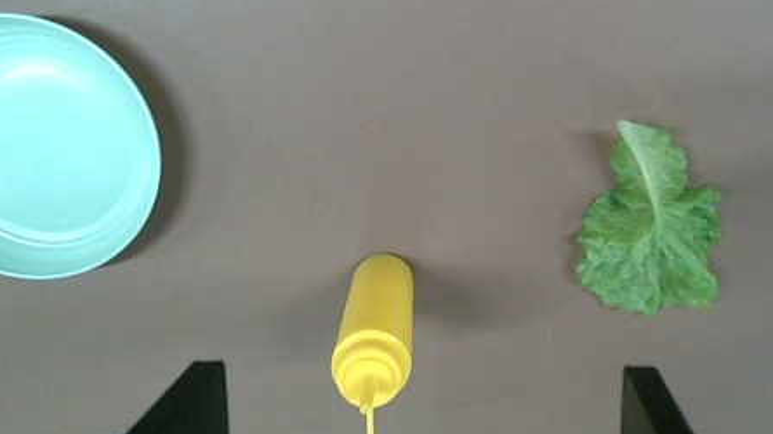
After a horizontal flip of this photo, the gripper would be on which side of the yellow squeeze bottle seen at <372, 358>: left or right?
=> left
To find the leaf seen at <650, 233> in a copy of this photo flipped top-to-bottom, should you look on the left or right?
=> right
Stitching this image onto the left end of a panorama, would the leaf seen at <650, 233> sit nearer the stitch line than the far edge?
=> yes
